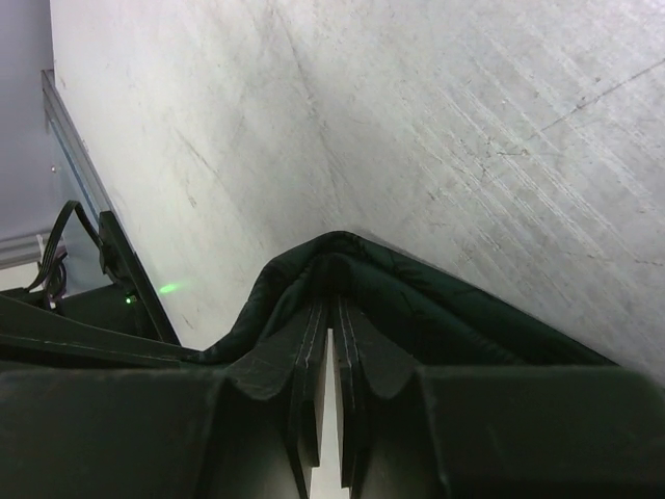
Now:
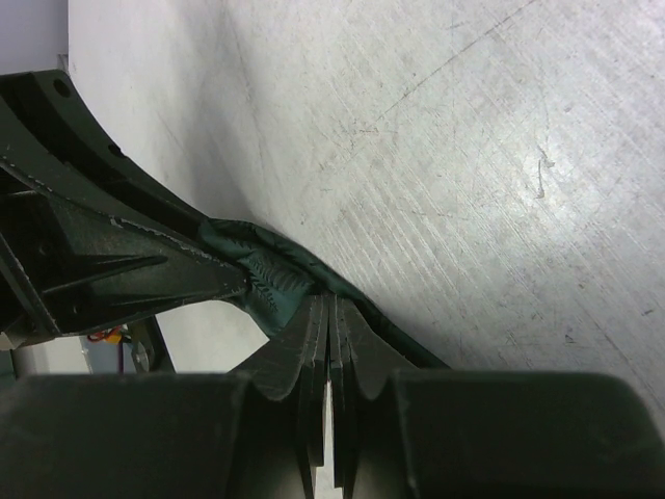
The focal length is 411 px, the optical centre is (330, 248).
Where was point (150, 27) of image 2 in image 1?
[162, 34]
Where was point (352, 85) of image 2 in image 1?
[484, 96]
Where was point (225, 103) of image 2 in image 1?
[277, 119]
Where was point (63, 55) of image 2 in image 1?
[48, 70]
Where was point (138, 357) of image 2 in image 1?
hidden
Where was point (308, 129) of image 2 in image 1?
[408, 150]
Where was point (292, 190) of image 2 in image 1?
[383, 223]
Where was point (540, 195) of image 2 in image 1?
out of view
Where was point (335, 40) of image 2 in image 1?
[453, 38]
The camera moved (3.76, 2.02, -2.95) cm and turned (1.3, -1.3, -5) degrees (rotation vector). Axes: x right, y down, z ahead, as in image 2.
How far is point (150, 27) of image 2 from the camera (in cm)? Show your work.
Match in image 1: (162, 34)
Lens distortion: small
With the camera's turn undone = (162, 34) rotated by (-1.3, 1.3, 5) degrees = (193, 34)
Disparity in x = 193 − 150 = 43 px
Pixels from centre = 193 − 330 = -137 px
Depth = (focal length × move right − pixels from centre × move ahead) / disparity = (411 × 3.76 − (-137) × (-2.95)) / 43 = (1545.36 − 404.15) / 43 = 1141.21 / 43 = 26.5 cm
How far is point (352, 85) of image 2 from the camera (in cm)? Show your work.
Match in image 1: (484, 96)
Lens distortion: small
With the camera's turn undone = (484, 96) rotated by (-1.3, 1.3, 5) degrees = (506, 120)
Disparity in x = 506 − 352 = 154 px
Pixels from centre = 506 − 330 = 176 px
Depth = (focal length × move right − pixels from centre × move ahead) / disparity = (411 × 3.76 − 176 × (-2.95)) / 154 = (1545.36 − (-519.2)) / 154 = 2064.56 / 154 = 13.4 cm
